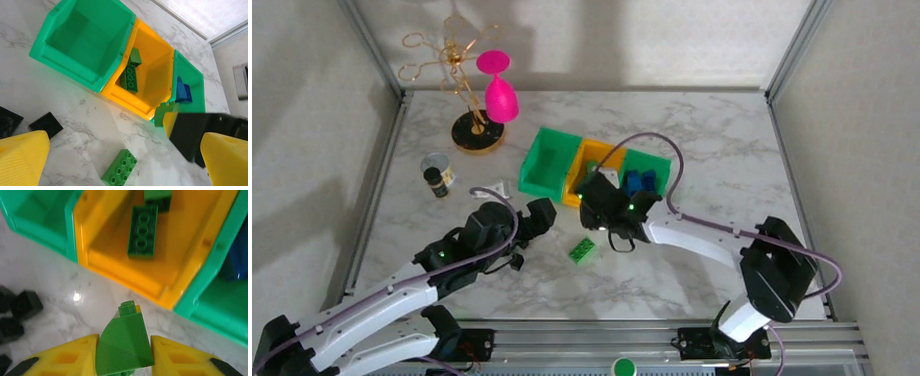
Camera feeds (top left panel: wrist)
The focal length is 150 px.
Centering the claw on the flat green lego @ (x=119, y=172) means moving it 0.009 meters left and 0.162 meters down.
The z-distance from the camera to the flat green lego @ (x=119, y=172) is 0.246 meters.
